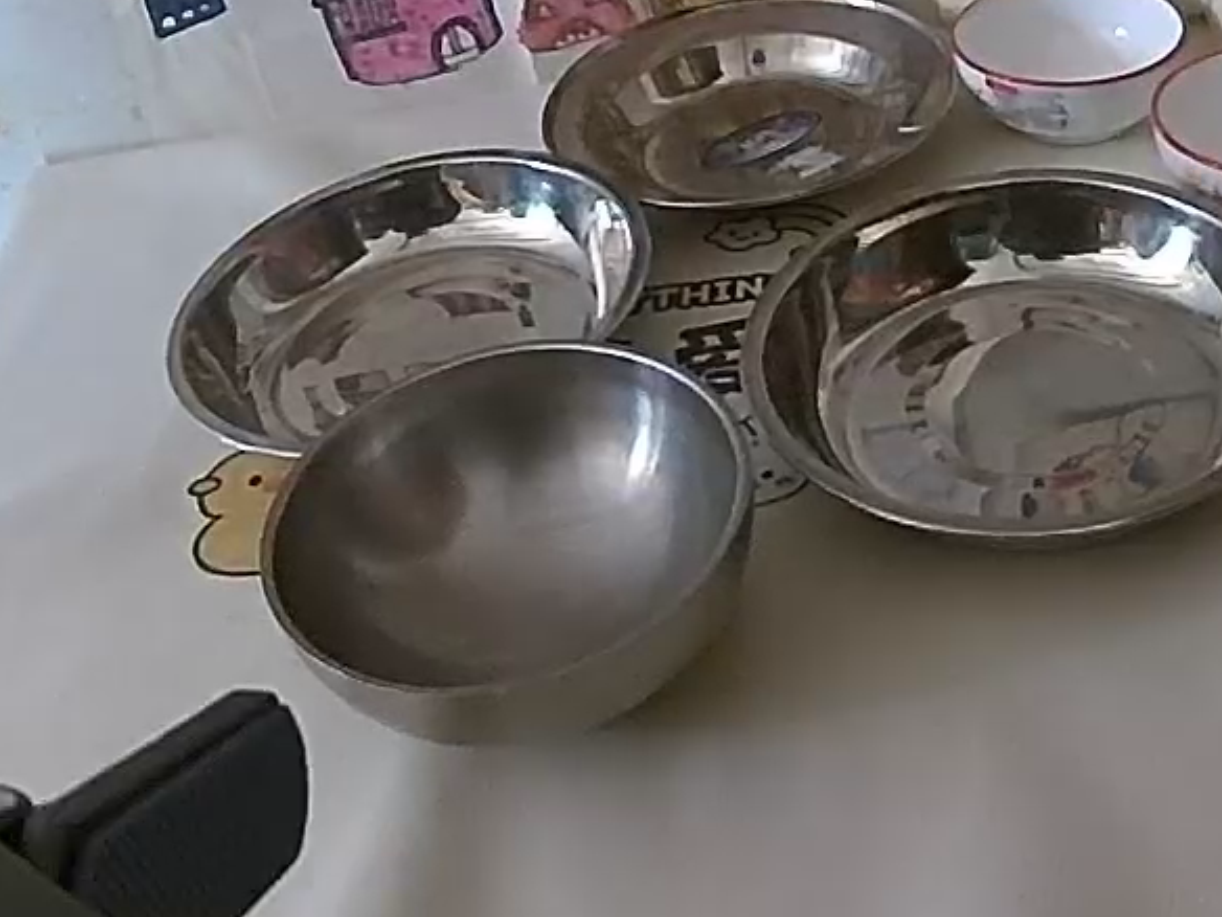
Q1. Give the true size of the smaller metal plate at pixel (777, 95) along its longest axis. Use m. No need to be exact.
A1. 0.16

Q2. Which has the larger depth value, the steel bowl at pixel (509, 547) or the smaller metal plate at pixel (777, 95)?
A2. smaller metal plate

